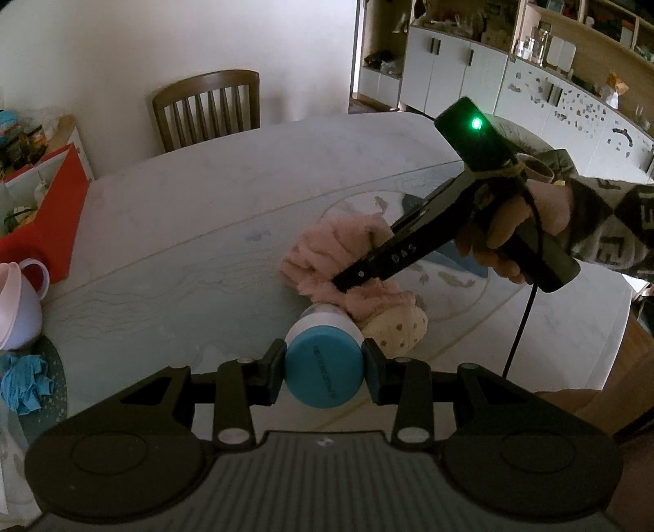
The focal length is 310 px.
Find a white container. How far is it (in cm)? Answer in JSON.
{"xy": [325, 327], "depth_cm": 13.5}
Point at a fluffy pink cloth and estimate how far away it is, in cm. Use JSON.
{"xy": [327, 254], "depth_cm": 28.8}
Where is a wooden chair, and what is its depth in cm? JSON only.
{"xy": [209, 107], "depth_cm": 107.6}
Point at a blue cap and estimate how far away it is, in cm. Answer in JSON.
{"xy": [324, 371], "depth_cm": 13.1}
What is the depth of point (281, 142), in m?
0.594
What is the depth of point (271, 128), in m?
0.639
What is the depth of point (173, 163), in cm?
53.2
